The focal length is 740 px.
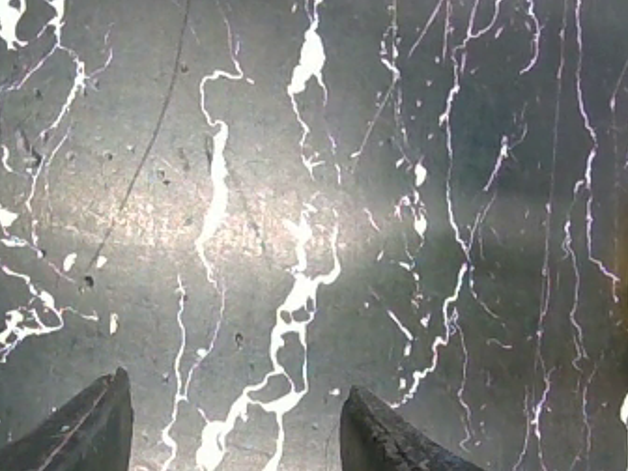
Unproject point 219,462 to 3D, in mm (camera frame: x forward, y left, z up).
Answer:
(286, 38, -91)

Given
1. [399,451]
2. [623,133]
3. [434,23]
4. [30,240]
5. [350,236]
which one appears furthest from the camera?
[623,133]

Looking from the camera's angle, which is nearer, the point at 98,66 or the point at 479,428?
the point at 98,66

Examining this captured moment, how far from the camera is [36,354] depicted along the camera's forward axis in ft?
0.857

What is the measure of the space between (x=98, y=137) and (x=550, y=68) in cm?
21.2

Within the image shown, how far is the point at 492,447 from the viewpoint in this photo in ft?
1.103

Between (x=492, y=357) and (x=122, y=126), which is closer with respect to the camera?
(x=122, y=126)

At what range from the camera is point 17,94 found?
10.43 inches

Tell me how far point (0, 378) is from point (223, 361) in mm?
85

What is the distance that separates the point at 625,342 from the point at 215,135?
0.738ft

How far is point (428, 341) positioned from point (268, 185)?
0.099 m

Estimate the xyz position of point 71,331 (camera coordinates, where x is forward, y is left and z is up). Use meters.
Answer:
(0.267, 0.091, -0.036)

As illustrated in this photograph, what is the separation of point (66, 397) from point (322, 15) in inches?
7.33

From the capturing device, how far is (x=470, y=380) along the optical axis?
1.093ft

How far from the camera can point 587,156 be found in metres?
0.366

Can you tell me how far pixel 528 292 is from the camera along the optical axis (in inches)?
13.70

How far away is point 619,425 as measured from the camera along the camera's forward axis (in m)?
0.365

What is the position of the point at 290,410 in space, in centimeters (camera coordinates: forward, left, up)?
(29.9, 1.0, -7.2)

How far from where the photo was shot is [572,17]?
14.41 inches

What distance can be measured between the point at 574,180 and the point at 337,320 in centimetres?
13.8

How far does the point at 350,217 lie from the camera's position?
12.39 inches

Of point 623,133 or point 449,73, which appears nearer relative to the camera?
point 449,73

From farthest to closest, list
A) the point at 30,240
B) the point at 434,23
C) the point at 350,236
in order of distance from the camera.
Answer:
the point at 434,23, the point at 350,236, the point at 30,240
